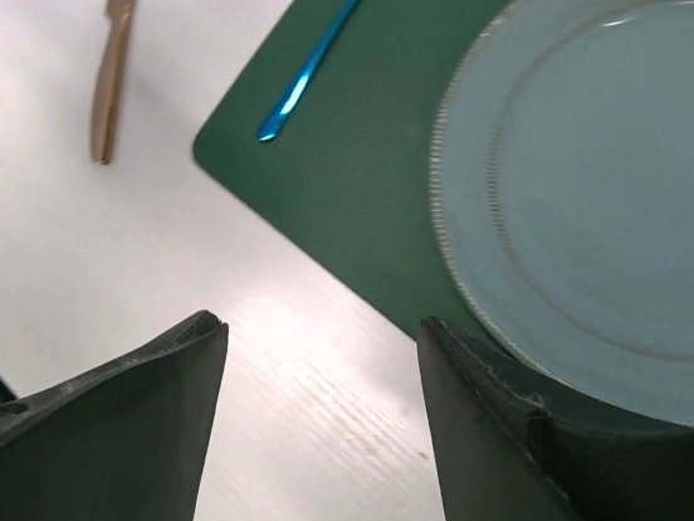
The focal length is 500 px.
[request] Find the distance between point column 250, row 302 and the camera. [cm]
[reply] 27.8
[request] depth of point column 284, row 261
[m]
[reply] 0.276
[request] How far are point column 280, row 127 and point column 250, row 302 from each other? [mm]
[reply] 102
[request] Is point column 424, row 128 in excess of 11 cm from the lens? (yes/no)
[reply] yes
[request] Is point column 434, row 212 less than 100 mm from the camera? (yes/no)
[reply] no
